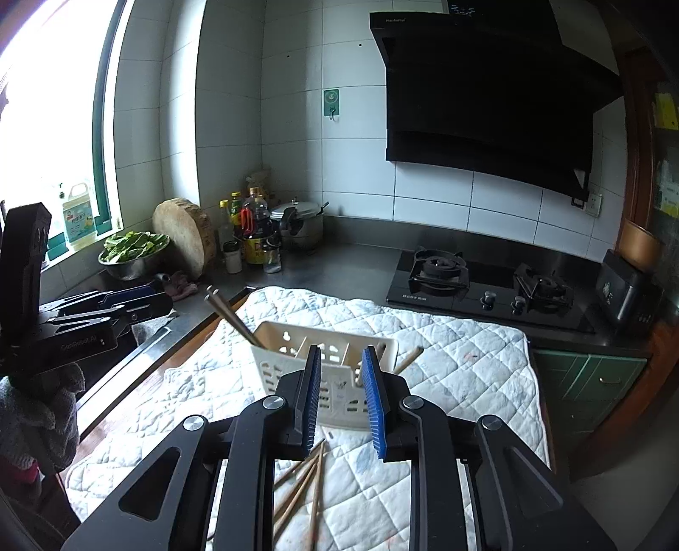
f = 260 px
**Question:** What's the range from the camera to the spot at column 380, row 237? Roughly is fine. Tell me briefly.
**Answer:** Somewhere near 44 inches.

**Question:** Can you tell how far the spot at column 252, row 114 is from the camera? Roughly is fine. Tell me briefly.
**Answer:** About 38 inches from the camera.

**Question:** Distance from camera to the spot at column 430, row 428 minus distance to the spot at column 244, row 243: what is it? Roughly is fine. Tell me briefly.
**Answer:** Around -32 inches, I think.

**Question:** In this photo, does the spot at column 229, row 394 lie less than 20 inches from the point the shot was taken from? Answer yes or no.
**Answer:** yes

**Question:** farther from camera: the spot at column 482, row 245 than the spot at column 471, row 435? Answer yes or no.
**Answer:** yes

